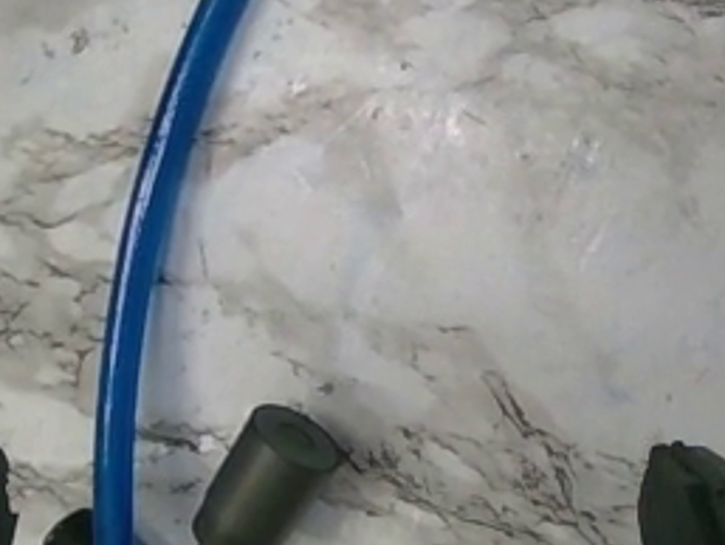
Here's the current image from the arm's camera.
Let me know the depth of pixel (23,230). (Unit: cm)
36.8 centimeters

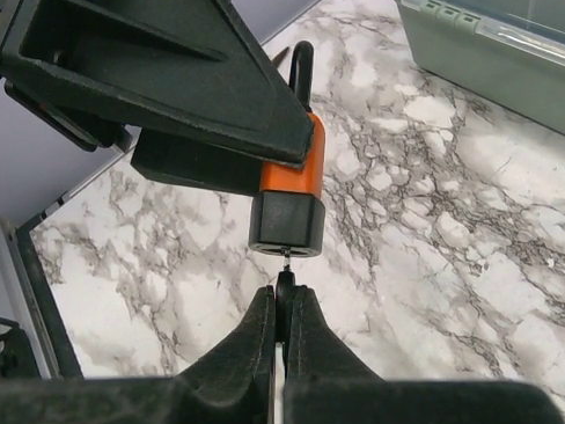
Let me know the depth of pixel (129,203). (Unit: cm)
57.3 centimeters

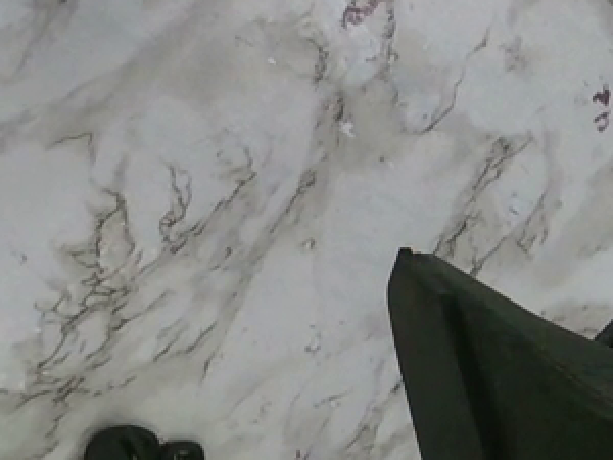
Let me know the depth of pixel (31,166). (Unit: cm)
29.4 centimeters

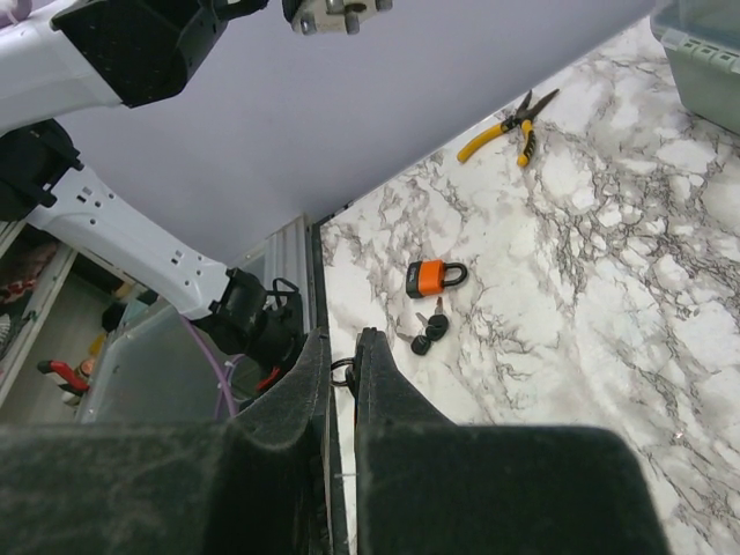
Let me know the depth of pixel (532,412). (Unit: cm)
39.8 centimeters

